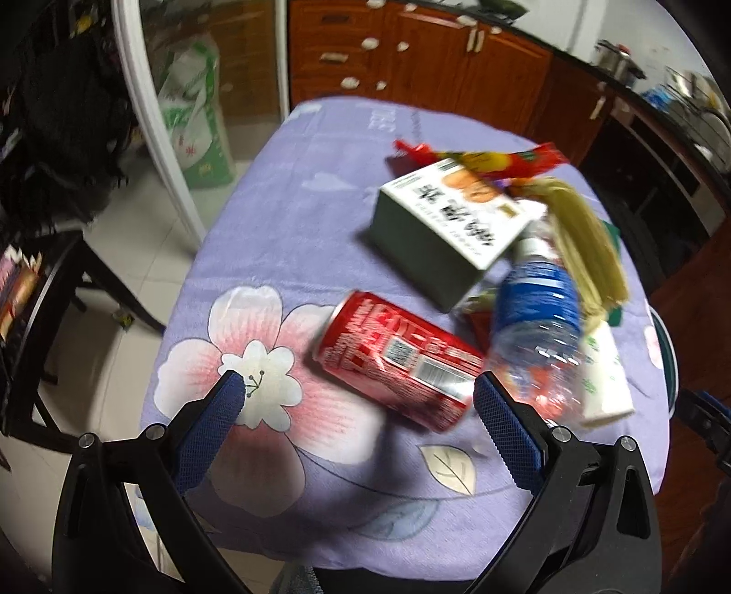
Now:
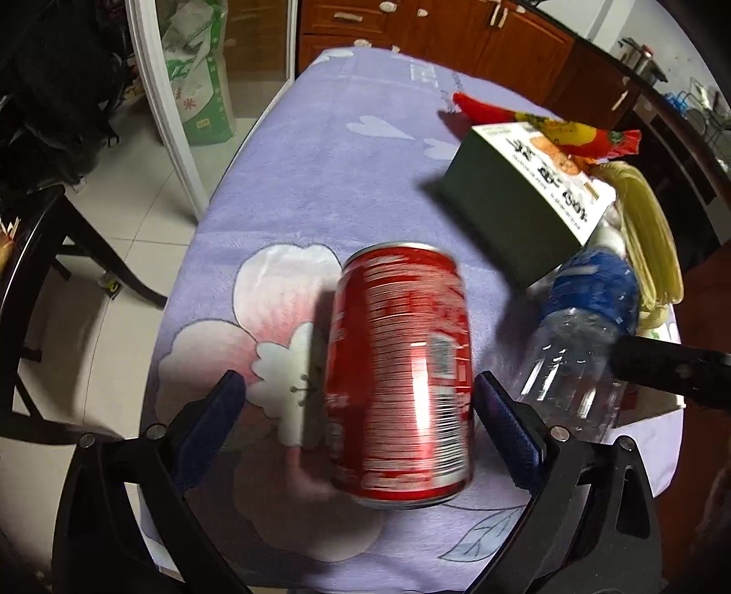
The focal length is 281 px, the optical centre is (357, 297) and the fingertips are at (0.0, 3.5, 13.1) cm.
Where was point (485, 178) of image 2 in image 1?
[394, 223]
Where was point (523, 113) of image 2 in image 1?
[445, 152]
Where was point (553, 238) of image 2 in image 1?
[455, 268]
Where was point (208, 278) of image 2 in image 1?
[192, 310]
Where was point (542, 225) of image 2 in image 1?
[444, 258]
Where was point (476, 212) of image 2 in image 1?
[396, 251]
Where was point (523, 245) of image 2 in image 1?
[435, 275]
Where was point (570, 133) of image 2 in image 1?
[487, 161]
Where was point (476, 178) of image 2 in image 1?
[390, 225]
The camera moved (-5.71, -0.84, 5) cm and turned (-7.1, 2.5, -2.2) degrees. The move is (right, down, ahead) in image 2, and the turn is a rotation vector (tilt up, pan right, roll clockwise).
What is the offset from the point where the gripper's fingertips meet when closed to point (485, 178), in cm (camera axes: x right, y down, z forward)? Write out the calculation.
Same point in image 1: (394, 223)
Lens distortion: too large to triangulate
Depth ≈ 15.3 cm
Right of the camera ≈ 8.1 cm
Down from the camera ≈ -7.5 cm
From the fingertips = (right, down, depth) - fingertips = (8.1, -7.5, 15.3) - (0.0, 3.5, 13.1) = (8.1, -11.0, 2.2) cm
Between the fingers? no
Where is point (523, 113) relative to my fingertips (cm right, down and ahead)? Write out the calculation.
Same point in image 1: (445, 152)
Lens distortion: too large to triangulate
Depth ≈ 18.4 cm
Right of the camera ≈ 15.4 cm
Down from the camera ≈ -17.0 cm
From the fingertips = (right, down, depth) - fingertips = (15.4, -17.0, 18.4) - (0.0, 3.5, 13.1) = (15.4, -20.5, 5.3) cm
Between the fingers? no
